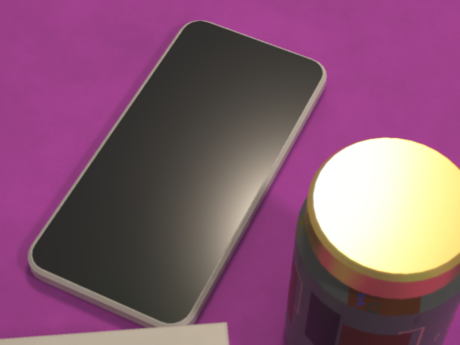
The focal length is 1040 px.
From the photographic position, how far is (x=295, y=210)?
1.485 feet

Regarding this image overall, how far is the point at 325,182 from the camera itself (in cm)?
34.6

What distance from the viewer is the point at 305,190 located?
45.9 centimetres

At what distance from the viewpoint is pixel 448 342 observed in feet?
1.368

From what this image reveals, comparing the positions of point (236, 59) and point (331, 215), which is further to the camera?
point (236, 59)

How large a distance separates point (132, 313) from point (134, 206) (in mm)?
50

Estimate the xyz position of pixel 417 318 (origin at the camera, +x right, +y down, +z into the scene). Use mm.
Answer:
(62, 48, 344)

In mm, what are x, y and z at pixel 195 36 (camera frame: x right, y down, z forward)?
(-17, -65, 500)

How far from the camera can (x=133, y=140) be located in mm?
463

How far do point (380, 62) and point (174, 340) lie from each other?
0.212m

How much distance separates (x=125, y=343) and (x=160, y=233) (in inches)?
3.77

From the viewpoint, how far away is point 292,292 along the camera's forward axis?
380 millimetres

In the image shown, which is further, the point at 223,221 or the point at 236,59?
the point at 236,59

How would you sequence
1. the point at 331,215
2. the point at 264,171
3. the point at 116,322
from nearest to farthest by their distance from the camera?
the point at 331,215
the point at 116,322
the point at 264,171

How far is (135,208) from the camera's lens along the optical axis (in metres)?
0.442

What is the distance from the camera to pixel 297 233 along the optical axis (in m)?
0.358

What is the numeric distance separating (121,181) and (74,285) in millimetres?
54
